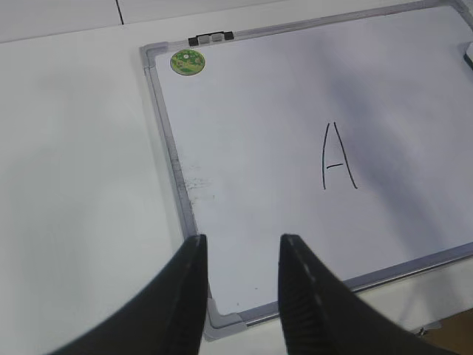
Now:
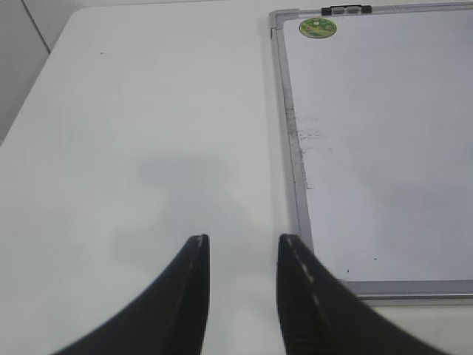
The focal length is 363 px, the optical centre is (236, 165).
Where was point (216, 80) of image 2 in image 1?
[100, 136]
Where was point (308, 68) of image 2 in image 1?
[185, 111]
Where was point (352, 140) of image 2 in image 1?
[231, 184]
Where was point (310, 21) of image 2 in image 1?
[180, 54]
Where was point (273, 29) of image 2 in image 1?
[146, 69]
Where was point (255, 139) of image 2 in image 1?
[149, 197]
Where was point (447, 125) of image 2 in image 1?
[301, 155]
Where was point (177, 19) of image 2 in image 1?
[43, 62]
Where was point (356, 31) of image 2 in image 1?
[222, 62]
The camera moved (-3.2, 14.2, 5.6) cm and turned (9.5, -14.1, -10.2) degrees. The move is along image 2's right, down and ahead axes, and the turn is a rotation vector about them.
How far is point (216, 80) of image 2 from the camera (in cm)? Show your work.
In image 1: (100, 136)
Lens distortion: small
Without the rotation = (100, 136) rotated by (-9.5, 14.1, 10.2) degrees = (197, 182)
Parallax in y = 182 − 80 = 102 px
Pixels from centre = 182 − 165 = 17 px
Depth = (focal length × move down − pixels from centre × move ahead) / parallax = (363 × 14.2 − 17 × 5.6) / 102 = (5154.6 − 95.2) / 102 = 5059.4 / 102 = 49.6 cm
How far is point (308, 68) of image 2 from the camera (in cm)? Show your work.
In image 1: (185, 111)
Lens distortion: small
Without the rotation = (185, 111) rotated by (-9.5, 14.1, 10.2) degrees = (280, 171)
Parallax in y = 171 − 68 = 103 px
Pixels from centre = 171 − 165 = 6 px
Depth = (focal length × move down − pixels from centre × move ahead) / parallax = (363 × 14.2 − 6 × 5.6) / 103 = (5154.6 − 33.6) / 103 = 5121 / 103 = 49.7 cm
